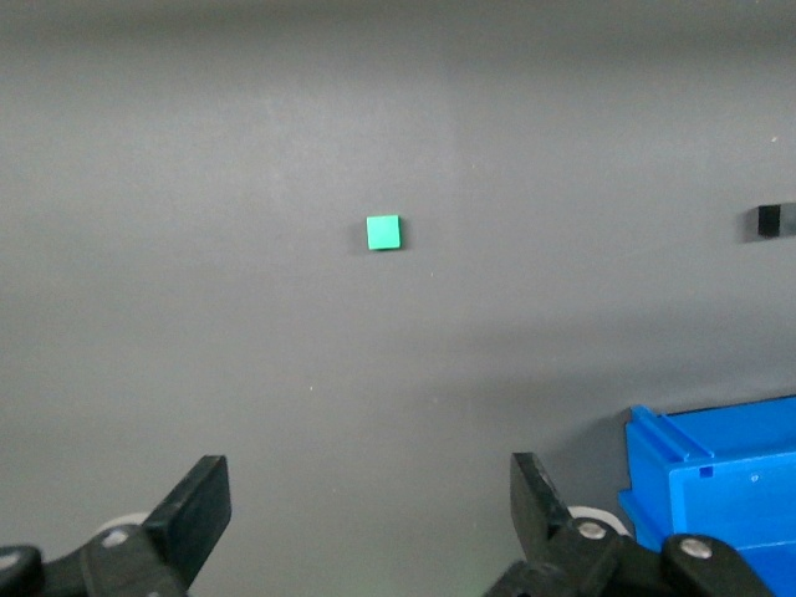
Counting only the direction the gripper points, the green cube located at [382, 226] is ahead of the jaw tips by 41.3 cm.
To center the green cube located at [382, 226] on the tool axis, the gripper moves 1.3 cm left and 11.7 cm up.
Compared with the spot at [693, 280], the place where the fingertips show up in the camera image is lower.
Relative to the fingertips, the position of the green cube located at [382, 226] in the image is higher.
